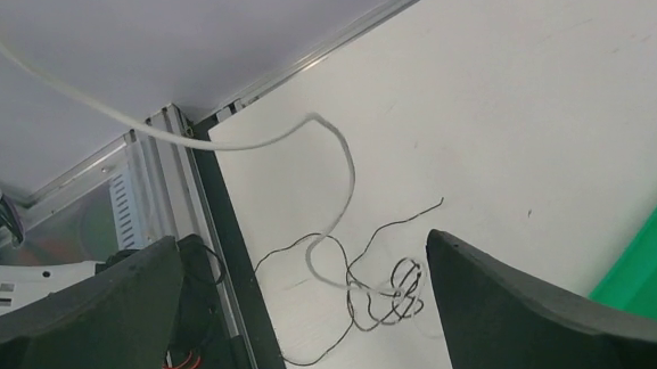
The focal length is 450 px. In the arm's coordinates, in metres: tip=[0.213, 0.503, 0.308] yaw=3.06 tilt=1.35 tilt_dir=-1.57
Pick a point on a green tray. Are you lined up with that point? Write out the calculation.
Green tray: at (638, 285)
Spot straight below the gripper: (427, 342)
Gap right in the image ≈ 0.158 m
Gap up in the image ≈ 0.027 m
Image right, in the arm's axes = (cos(yaw), sin(yaw)) = (cos(3.06), sin(3.06)) = (-0.997, 0.082)
Image up, in the arm's axes = (-sin(yaw), cos(yaw)) = (-0.082, -0.997)
Move = gap right * image right + gap up * image up = 0.158 * (-0.997, 0.082) + 0.027 * (-0.082, -0.997) = (-0.160, -0.014) m
New position = tip + move = (0.213, 0.503) + (-0.160, -0.014) = (0.053, 0.489) m
Distance to move = sqrt((-0.160)^2 + (-0.014)^2) = 0.161 m
Lined up (within 0.02 m)? 0.161 >= 0.02, so no
